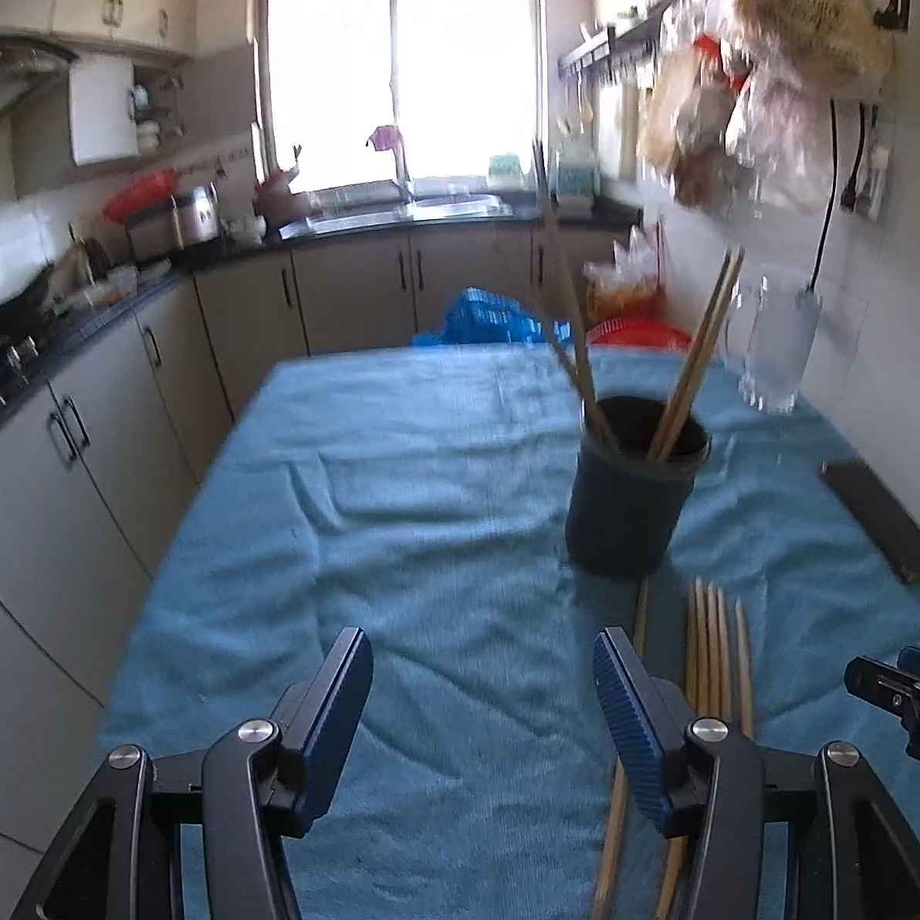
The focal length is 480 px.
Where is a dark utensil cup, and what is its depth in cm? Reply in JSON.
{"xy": [627, 499], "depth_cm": 26.8}
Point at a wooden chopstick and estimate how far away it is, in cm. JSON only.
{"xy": [610, 858], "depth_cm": 17.9}
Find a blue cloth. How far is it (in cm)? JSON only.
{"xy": [391, 496], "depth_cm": 37.7}
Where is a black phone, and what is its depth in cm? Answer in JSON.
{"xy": [858, 478], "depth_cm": 38.7}
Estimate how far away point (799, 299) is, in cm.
40.7
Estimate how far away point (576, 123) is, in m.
1.283
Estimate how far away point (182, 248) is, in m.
1.102
